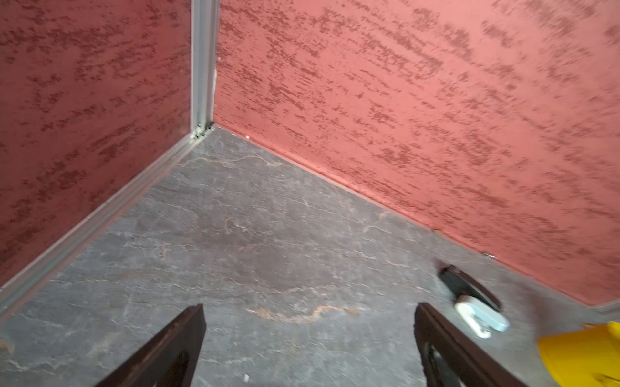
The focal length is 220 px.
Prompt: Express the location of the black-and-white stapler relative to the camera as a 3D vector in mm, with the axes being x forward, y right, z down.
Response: (392, 304, 197)

